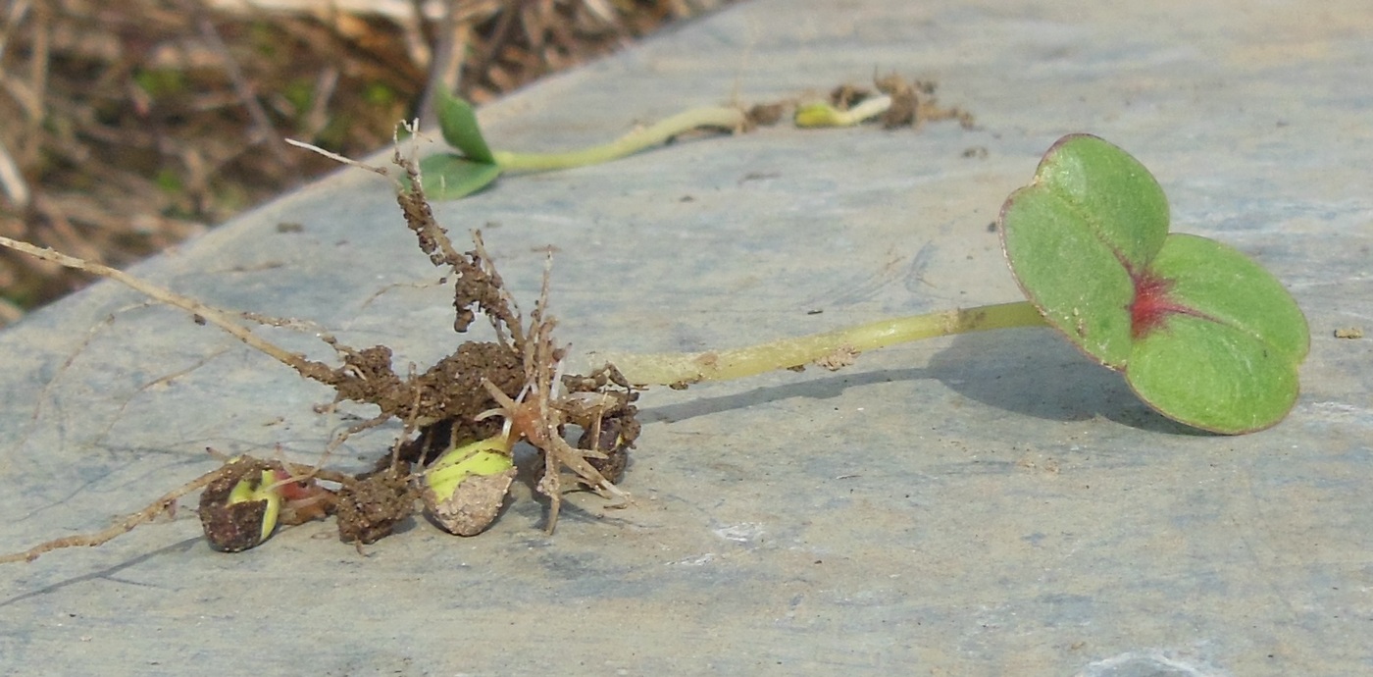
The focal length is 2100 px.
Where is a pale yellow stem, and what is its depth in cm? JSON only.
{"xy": [816, 346], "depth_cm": 16.8}
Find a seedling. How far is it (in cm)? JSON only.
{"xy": [1092, 299], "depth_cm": 15.8}
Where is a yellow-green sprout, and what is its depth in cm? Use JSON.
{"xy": [470, 485], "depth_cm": 15.9}
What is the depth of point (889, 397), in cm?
17.6
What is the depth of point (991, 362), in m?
0.180
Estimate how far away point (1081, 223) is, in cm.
16.1
